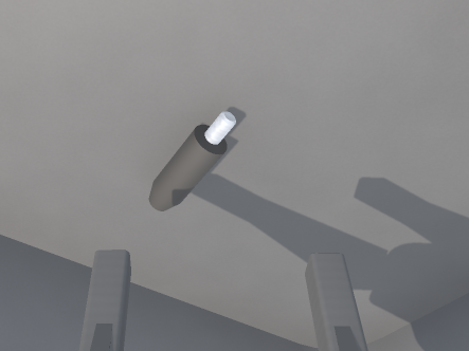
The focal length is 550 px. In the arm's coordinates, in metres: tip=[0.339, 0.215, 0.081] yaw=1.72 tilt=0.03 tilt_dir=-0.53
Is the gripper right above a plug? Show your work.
Plug: at (191, 163)
Going straight down, the gripper lands at: (217, 158)
Gap right in the image ≈ -0.009 m
Gap up in the image ≈ 0.003 m
Image right, in the arm's axes = (cos(yaw), sin(yaw)) = (cos(1.72), sin(1.72)) = (-0.149, 0.989)
Image up, in the arm's axes = (-sin(yaw), cos(yaw)) = (-0.989, -0.149)
Move = gap right × image right + gap up × image up = -0.009 × (-0.149, 0.989) + 0.003 × (-0.989, -0.149) = (-0.002, -0.009) m
Target = tip + move = (0.339, 0.215) + (-0.002, -0.009) = (0.337, 0.206) m
Distance to move = √((-0.002)² + (-0.009)²) = 0.009 m
Lined up (within 0.02 m)? 0.009 < 0.02, so yes
